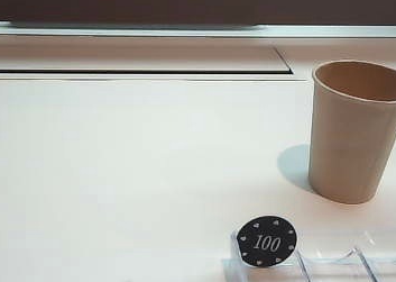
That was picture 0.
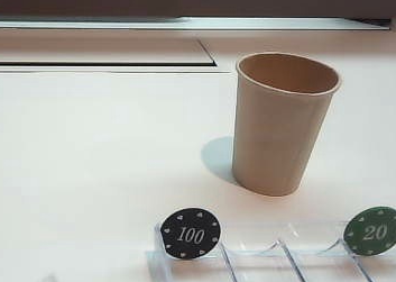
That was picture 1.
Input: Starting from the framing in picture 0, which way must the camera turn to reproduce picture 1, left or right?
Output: right
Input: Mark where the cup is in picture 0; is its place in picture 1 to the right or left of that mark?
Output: left
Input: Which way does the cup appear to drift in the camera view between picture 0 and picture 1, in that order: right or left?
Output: left
